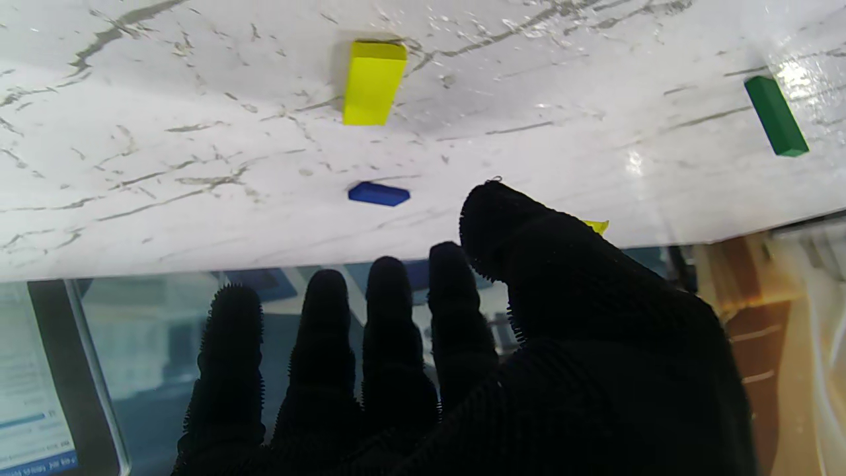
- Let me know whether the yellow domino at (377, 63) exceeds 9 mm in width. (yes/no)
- yes
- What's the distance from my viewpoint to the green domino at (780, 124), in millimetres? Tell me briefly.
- The estimated depth of the green domino at (780, 124) from the camera is 175 mm.
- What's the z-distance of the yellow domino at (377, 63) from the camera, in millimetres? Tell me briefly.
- The estimated depth of the yellow domino at (377, 63) from the camera is 128 mm.
